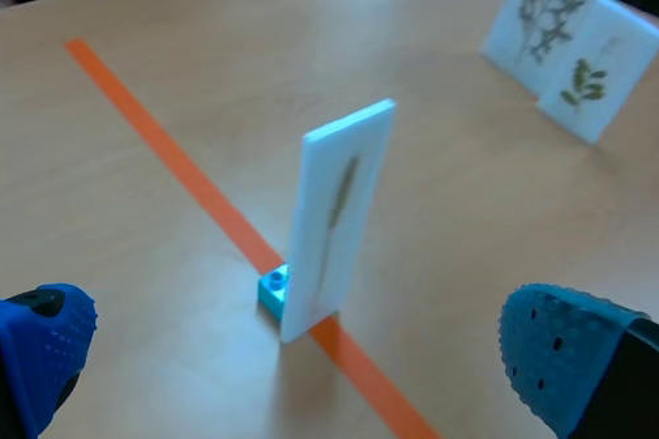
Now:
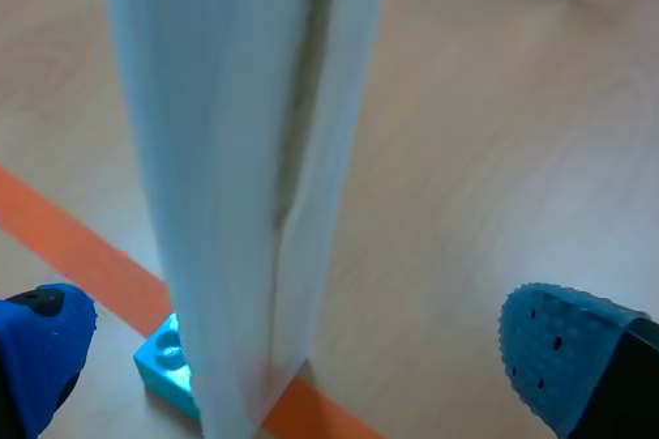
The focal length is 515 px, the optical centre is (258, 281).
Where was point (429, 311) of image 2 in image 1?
[413, 306]
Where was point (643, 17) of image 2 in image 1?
[641, 170]
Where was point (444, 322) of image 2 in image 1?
[419, 313]
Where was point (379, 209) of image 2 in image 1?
[405, 248]
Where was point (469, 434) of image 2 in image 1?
[411, 367]
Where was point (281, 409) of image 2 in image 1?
[319, 329]
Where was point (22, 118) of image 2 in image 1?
[222, 151]
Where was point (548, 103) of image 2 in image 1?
[541, 212]
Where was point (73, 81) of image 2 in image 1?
[253, 136]
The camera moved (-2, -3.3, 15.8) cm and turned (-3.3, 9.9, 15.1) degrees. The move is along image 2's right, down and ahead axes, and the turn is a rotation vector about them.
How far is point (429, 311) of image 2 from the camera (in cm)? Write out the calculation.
Match in image 1: (413, 306)
Lens distortion: small
With the camera's turn undone = (413, 306) rotated by (3.3, -9.9, -15.1) degrees = (318, 248)
Shift in x = 318 − 429 = -111 px
Pixels from centre = 318 − 258 = 60 px
Depth = (focal length × move right − pixels from centre × move ahead) / shift = (515 × (-2) − 60 × 15.8) / (-111) = (-1030 − 948) / (-111) = -1978 / (-111) = 17.8 cm
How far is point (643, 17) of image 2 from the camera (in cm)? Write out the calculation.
Match in image 1: (641, 170)
Lens distortion: small
With the camera's turn undone = (641, 170) rotated by (3.3, -9.9, -15.1) degrees = (483, 73)
Shift in x = 483 − 643 = -160 px
Pixels from centre = 483 − 258 = 225 px
Depth = (focal length × move right − pixels from centre × move ahead) / shift = (515 × (-2) − 225 × 15.8) / (-160) = (-1030 − 3555) / (-160) = -4585 / (-160) = 28.7 cm
